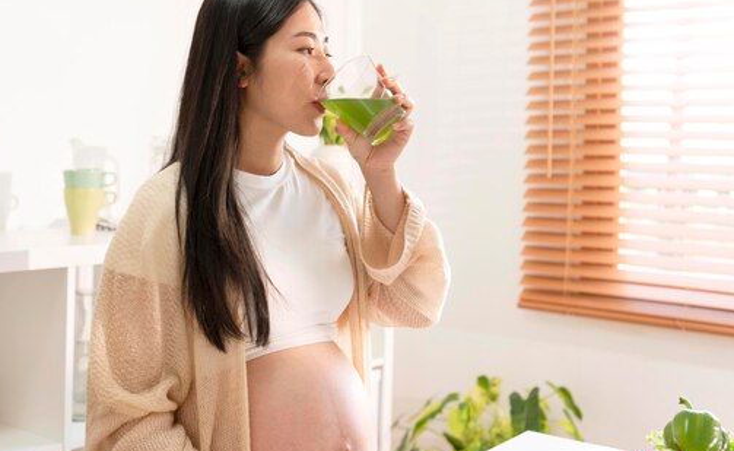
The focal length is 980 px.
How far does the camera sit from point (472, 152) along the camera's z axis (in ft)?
10.3

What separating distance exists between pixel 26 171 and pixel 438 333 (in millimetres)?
1492

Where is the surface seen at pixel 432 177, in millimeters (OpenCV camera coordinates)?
(215, -158, 3233)

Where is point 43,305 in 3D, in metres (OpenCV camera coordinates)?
(-0.61, 0.15, 1.86)

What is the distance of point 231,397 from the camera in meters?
1.50

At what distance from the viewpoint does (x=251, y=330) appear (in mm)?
1518

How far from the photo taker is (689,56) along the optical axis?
105 inches

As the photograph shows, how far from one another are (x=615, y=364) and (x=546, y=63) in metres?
0.90

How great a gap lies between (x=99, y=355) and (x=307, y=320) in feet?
1.11

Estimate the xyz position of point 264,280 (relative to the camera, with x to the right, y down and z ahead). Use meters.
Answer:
(-0.16, 0.09, 1.55)

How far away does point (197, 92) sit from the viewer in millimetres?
1554

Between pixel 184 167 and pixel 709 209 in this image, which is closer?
pixel 184 167

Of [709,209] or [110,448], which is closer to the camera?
[110,448]

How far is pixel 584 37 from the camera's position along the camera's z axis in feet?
9.39

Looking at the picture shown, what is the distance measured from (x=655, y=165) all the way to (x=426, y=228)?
4.21ft

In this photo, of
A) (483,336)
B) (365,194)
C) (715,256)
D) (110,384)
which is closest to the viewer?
(110,384)

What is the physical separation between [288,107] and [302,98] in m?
0.03

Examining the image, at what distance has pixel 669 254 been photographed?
111 inches

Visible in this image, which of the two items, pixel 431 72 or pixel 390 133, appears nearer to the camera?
pixel 390 133

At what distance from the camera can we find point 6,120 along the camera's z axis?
7.18 feet

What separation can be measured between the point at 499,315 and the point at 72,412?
1.54 meters

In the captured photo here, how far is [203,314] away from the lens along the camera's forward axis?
148cm

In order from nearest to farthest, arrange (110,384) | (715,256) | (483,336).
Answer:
(110,384) → (715,256) → (483,336)
